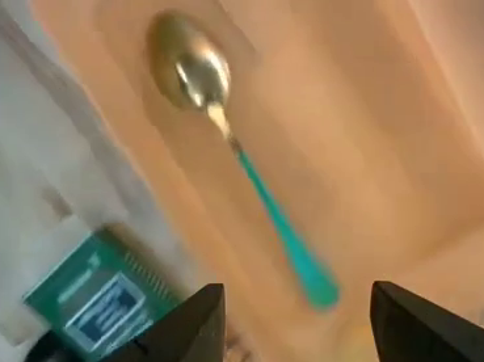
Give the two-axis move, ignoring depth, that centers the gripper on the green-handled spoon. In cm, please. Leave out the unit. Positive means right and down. (-5.3, -5.6)
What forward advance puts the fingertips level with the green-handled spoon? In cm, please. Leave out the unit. 16.3
